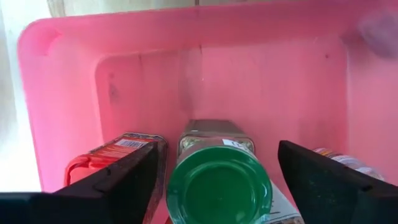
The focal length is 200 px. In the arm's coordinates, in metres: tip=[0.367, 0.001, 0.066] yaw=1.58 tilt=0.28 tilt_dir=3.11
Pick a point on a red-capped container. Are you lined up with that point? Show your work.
Red-capped container: at (109, 156)
Going straight down, the gripper lands at: (219, 149)
Error right in the image ≈ -0.063 m
Error up in the image ≈ -0.005 m
Image right, in the arm's axes = (cos(yaw), sin(yaw)) = (cos(1.58), sin(1.58)) = (-0.009, 1.000)
Image up, in the arm's axes = (-sin(yaw), cos(yaw)) = (-1.000, -0.009)
Move = error right × image right + error up × image up = -0.063 × (-0.009, 1.000) + (-0.005) × (-1.000, -0.009) = (0.006, -0.063) m
New position = tip + move = (0.367, 0.001) + (0.006, -0.063) = (0.373, -0.062) m
Length of the move = √(0.006² + (-0.063)²) = 0.063 m
Lined up (within 0.02 m)? 0.063 ≥ 0.02, so no
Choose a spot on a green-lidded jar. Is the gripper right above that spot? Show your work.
Green-lidded jar: at (219, 183)
Going straight down, the gripper lands at: (219, 149)
Error right in the image ≈ -0.003 m
Error up in the image ≈ -0.007 m
Image right, in the arm's axes = (cos(yaw), sin(yaw)) = (cos(1.58), sin(1.58)) = (-0.009, 1.000)
Image up, in the arm's axes = (-sin(yaw), cos(yaw)) = (-1.000, -0.009)
Move = error right × image right + error up × image up = -0.003 × (-0.009, 1.000) + (-0.007) × (-1.000, -0.009) = (0.007, -0.003) m
New position = tip + move = (0.367, 0.001) + (0.007, -0.003) = (0.374, -0.002) m
Length of the move = √(0.007² + (-0.003)²) = 0.008 m
Lined up (within 0.02 m)? 0.008 < 0.02, so yes
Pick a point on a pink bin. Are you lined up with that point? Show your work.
Pink bin: at (68, 81)
Going straight down, the gripper lands at: (219, 149)
Error right in the image ≈ -0.114 m
Error up in the image ≈ 0.042 m
Image right, in the arm's axes = (cos(yaw), sin(yaw)) = (cos(1.58), sin(1.58)) = (-0.009, 1.000)
Image up, in the arm's axes = (-sin(yaw), cos(yaw)) = (-1.000, -0.009)
Move = error right × image right + error up × image up = -0.114 × (-0.009, 1.000) + 0.042 × (-1.000, -0.009) = (-0.041, -0.114) m
New position = tip + move = (0.367, 0.001) + (-0.041, -0.114) = (0.326, -0.113) m
Length of the move = √((-0.041)² + (-0.114)²) = 0.121 m
Lined up (within 0.02 m)? 0.121 ≥ 0.02, so no
